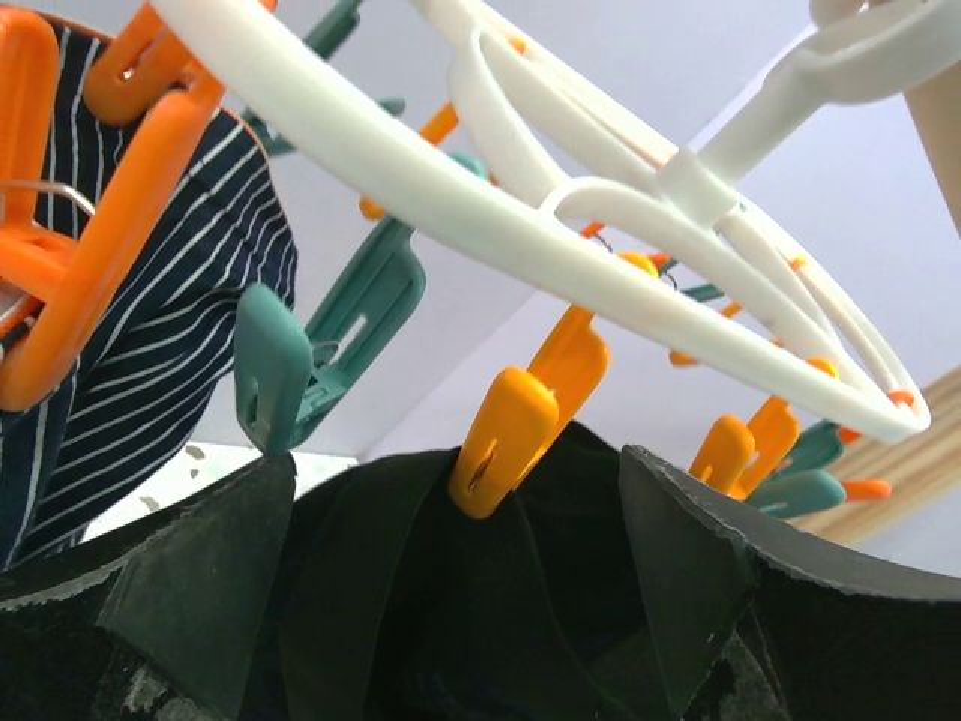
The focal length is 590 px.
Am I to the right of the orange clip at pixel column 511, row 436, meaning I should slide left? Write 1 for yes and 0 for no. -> 0
